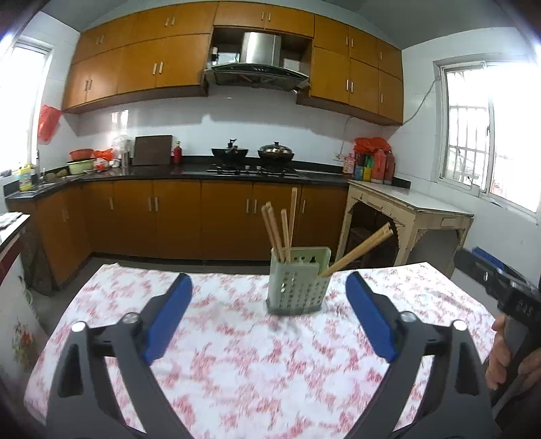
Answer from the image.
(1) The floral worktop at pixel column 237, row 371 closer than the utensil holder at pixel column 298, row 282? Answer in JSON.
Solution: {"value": true}
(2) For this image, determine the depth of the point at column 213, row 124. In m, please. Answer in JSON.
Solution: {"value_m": 1.82}
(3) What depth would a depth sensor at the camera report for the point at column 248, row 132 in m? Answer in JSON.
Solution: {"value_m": 1.91}
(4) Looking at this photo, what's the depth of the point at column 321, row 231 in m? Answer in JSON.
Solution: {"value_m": 1.77}
